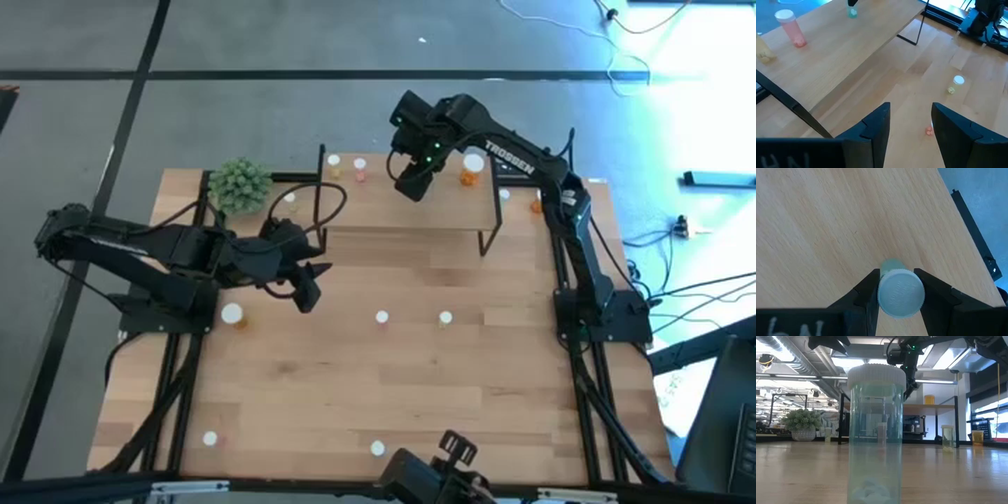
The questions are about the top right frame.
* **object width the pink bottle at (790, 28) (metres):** 0.025
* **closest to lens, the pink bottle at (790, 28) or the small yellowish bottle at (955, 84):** pink bottle
